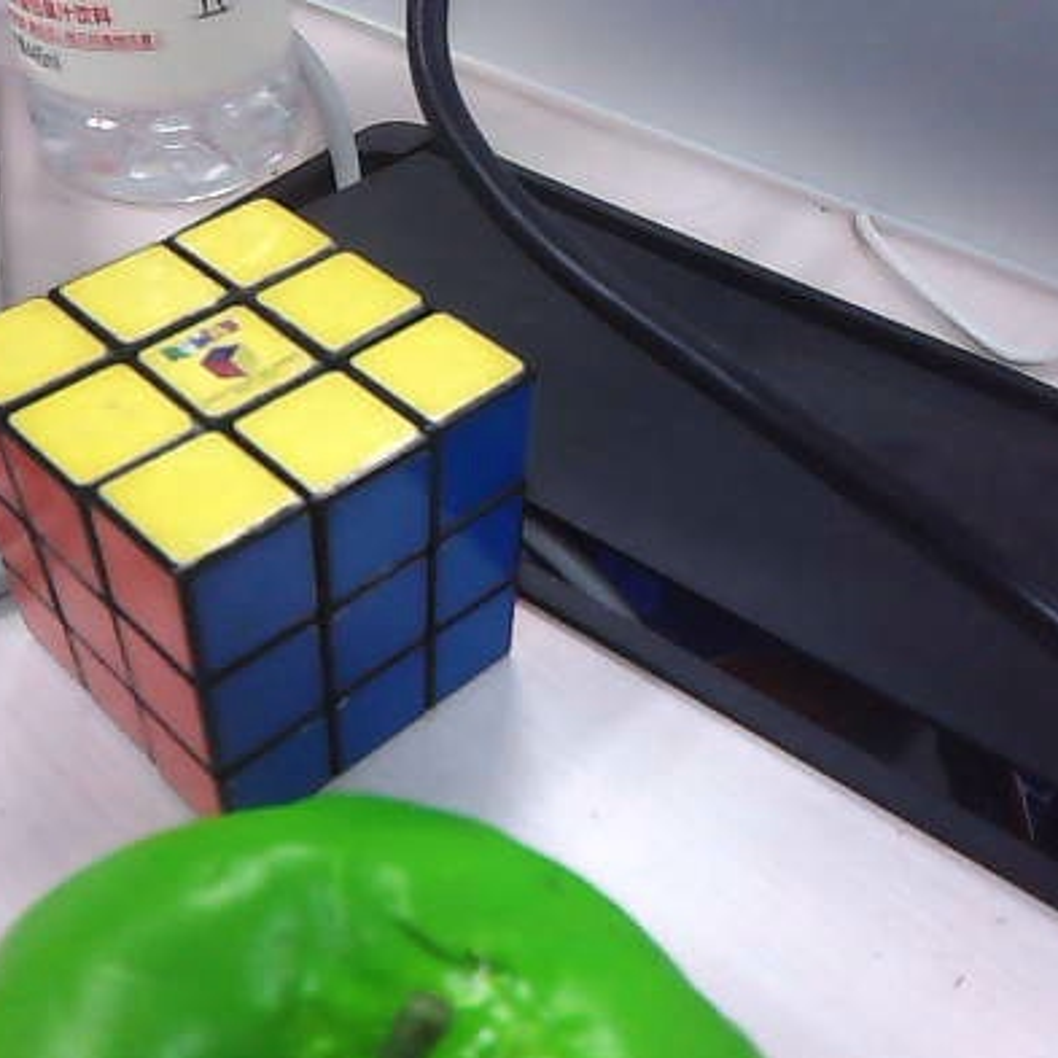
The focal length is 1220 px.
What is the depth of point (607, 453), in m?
0.226
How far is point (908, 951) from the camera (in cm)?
16.9
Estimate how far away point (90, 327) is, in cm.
16.3
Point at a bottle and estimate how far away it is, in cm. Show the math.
Position in the image: (162, 100)
Edge pixels: (30, 100), (302, 100)
Size in the image = 302 - 30 = 272 px
Actual size ≈ 6.2 cm
Depth = focal length * actual size / size in the image = 1220 * 6.2 / 272 = 27.8 cm
